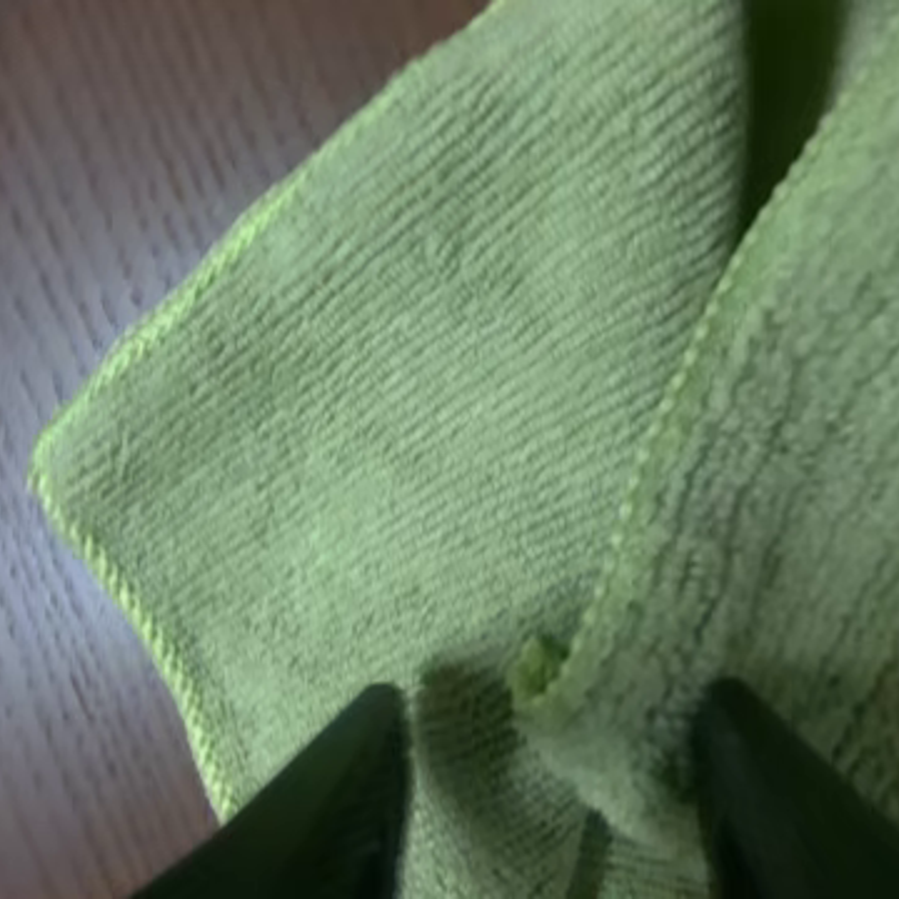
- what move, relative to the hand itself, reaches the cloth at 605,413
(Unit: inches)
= 0.3 to the right, 1.4 up, 0.5 forward
